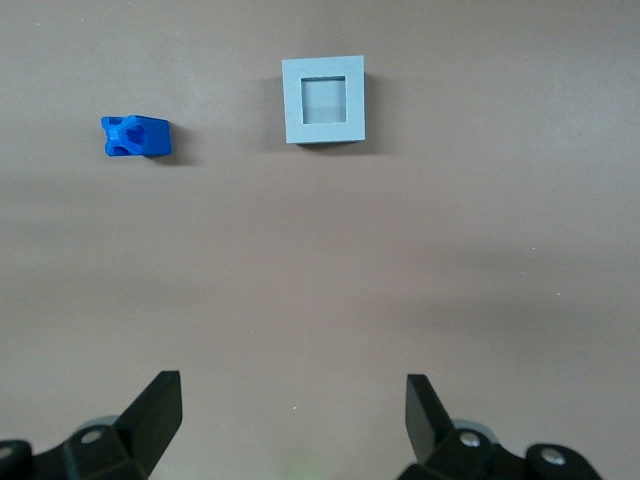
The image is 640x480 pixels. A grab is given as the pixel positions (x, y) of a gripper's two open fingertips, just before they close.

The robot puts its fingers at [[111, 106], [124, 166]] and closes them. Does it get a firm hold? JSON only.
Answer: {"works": true}

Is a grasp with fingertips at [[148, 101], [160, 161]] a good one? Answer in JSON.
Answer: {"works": false, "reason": "slips"}

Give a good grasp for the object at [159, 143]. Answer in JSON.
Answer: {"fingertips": [[127, 99], [134, 172]]}

